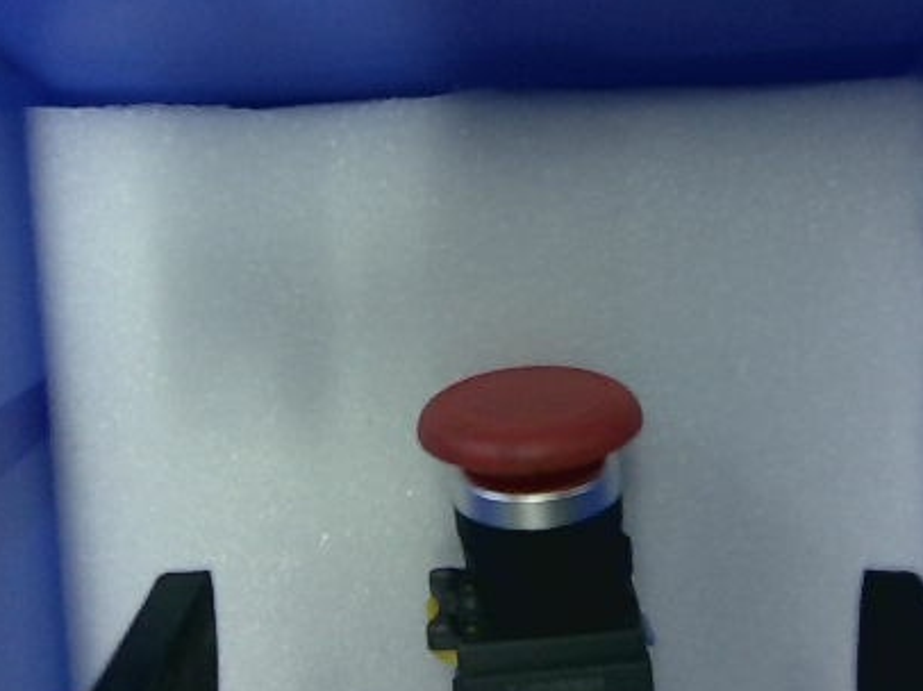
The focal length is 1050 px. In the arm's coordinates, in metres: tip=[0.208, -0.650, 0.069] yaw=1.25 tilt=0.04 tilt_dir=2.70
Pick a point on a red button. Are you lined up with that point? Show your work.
Red button: at (528, 430)
Where the gripper would land: (541, 558)
Gap right in the picture ≈ -0.002 m
Gap up in the picture ≈ 0.022 m
Picture right, in the arm's axes = (cos(yaw), sin(yaw)) = (cos(1.25), sin(1.25)) = (0.315, 0.949)
Picture up, in the arm's axes = (-sin(yaw), cos(yaw)) = (-0.949, 0.315)
Move = gap right × picture right + gap up × picture up = -0.002 × (0.315, 0.949) + 0.022 × (-0.949, 0.315) = (-0.022, 0.005) m
Goal = tip + move = (0.208, -0.650) + (-0.022, 0.005) = (0.186, -0.645) m
Distance to move = √((-0.022)² + 0.005²) = 0.023 m
Lined up (within 0.02 m)? 0.023 ≥ 0.02, so no
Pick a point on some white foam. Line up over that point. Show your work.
White foam: at (269, 278)
Where the gripper would land: (541, 558)
Gap right in the picture ≈ -0.049 m
Gap up in the picture ≈ 0.043 m
Picture right, in the arm's axes = (cos(yaw), sin(yaw)) = (cos(1.25), sin(1.25)) = (0.315, 0.949)
Picture up, in the arm's axes = (-sin(yaw), cos(yaw)) = (-0.949, 0.315)
Move = gap right × picture right + gap up × picture up = -0.049 × (0.315, 0.949) + 0.043 × (-0.949, 0.315) = (-0.056, -0.033) m
Goal = tip + move = (0.208, -0.650) + (-0.056, -0.033) = (0.152, -0.683) m
Distance to move = √((-0.056)² + (-0.033)²) = 0.065 m
Lined up before the move (within 0.02 m)? 0.065 ≥ 0.02, so no
